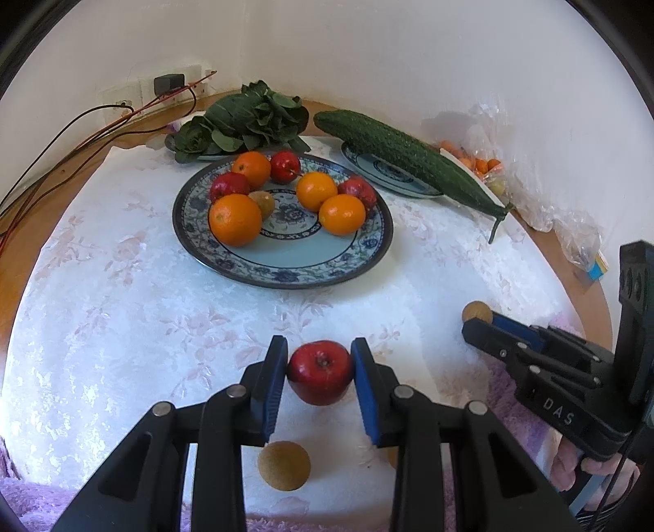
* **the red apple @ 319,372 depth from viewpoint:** 10 cm
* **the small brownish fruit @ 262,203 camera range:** 17 cm
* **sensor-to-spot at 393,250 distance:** 20 cm
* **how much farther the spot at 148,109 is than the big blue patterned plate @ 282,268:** 18 cm
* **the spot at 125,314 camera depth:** 12 cm
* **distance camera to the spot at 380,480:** 10 cm
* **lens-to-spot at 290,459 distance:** 9 cm
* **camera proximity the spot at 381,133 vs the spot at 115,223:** The spot at 115,223
